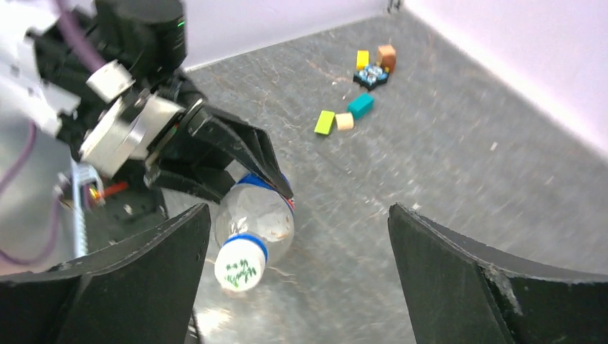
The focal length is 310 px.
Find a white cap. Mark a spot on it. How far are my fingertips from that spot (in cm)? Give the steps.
Where the fingertips would meet: at (299, 207), depth: about 15.0 cm
White cap: at (241, 258), depth: about 18.9 cm
Forward = object depth - fingertip depth = 18.9 - 15.0 = 3.9 cm
Right of the fingertips: about -3.5 cm
Down from the fingertips: about 3.5 cm
Straight-line distance = sqrt(forward^2 + right^2 + down^2) = sqrt(3.9^2 + (-3.5)^2 + 3.5^2) = 6.3 cm
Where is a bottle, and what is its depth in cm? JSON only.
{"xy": [254, 228], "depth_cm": 22.4}
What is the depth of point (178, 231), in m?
0.11
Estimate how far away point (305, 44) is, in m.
0.73
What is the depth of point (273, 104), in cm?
61.2
